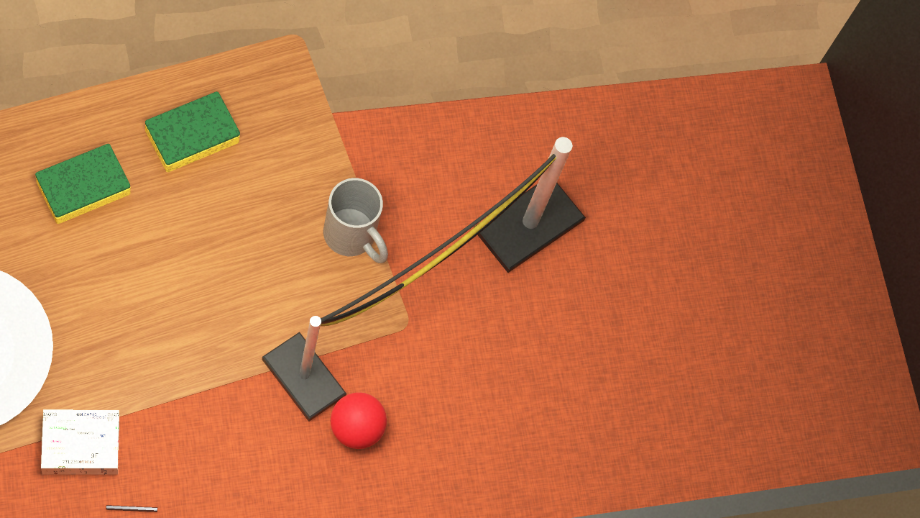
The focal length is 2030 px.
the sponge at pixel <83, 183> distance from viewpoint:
2.47 m
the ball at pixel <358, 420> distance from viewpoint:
2.36 m
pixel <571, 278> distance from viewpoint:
2.54 m
